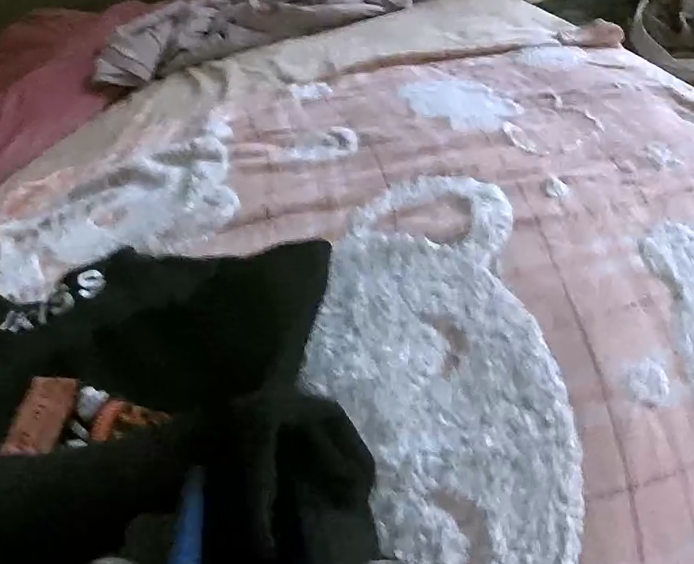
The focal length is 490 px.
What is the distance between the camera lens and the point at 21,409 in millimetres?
212

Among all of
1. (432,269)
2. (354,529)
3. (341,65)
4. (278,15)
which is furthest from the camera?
(278,15)

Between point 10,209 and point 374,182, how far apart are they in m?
0.461

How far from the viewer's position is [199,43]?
2.796ft

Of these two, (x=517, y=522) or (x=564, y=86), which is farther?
(x=564, y=86)

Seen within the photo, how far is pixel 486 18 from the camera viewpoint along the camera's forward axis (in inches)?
25.96

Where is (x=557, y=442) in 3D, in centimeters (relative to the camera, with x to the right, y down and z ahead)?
(7.6, 5.2, 15.3)

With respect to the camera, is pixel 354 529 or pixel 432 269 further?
pixel 432 269

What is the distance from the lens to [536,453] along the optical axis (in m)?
0.152

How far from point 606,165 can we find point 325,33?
0.617 meters

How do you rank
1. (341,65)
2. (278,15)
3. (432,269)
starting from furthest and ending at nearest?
(278,15) → (341,65) → (432,269)

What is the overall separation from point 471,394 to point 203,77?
0.721 m

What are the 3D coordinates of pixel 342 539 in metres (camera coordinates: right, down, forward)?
(0.001, 0.047, 0.081)

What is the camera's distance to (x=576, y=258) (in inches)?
8.85

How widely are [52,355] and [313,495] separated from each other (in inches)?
8.70

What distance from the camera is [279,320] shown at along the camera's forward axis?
0.210 metres

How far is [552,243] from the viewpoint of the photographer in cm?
23.7

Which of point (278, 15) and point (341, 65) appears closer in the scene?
point (341, 65)

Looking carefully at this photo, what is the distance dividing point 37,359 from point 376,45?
1.950ft

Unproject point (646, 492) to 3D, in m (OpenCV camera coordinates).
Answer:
(0.105, 0.063, 0.131)

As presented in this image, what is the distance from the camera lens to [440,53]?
52.8cm

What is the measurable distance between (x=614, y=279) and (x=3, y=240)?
21.07 inches

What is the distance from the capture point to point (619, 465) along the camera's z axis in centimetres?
14.0
